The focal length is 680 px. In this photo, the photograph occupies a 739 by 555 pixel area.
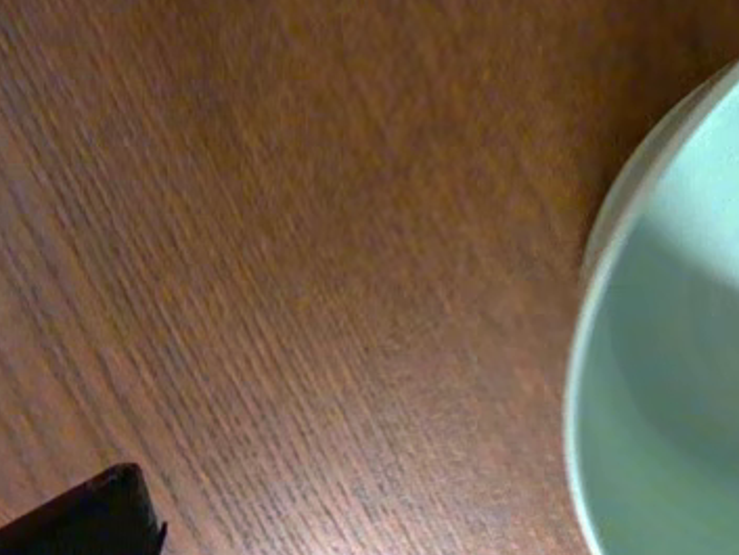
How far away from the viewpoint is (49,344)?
0.147 meters

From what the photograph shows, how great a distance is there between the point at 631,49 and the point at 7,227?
0.122 meters

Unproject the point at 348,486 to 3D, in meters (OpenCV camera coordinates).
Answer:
(-0.004, 0.045, 0.150)

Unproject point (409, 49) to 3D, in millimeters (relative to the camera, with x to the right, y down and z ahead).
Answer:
(8, -42, 124)

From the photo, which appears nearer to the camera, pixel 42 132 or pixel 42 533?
pixel 42 533

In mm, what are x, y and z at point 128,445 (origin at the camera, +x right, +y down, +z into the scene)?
(-49, 35, 151)

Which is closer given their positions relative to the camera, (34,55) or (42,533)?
(42,533)

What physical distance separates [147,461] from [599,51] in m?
0.123

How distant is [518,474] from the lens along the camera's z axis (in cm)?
14.6

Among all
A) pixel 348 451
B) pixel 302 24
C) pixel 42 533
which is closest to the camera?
pixel 42 533

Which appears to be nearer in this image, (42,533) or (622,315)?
(42,533)

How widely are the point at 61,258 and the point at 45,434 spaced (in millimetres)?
38

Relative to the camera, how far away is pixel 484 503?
0.149m

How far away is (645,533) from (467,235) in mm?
64

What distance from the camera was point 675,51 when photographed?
118 mm

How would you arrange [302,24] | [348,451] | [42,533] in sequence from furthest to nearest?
1. [348,451]
2. [302,24]
3. [42,533]

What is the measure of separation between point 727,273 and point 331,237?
0.079 m

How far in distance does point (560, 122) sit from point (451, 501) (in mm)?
84

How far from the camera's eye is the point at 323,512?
0.152m

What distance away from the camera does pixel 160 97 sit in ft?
0.429

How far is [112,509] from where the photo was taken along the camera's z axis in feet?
0.301

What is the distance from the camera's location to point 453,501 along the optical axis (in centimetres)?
14.9

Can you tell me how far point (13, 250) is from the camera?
14.1cm
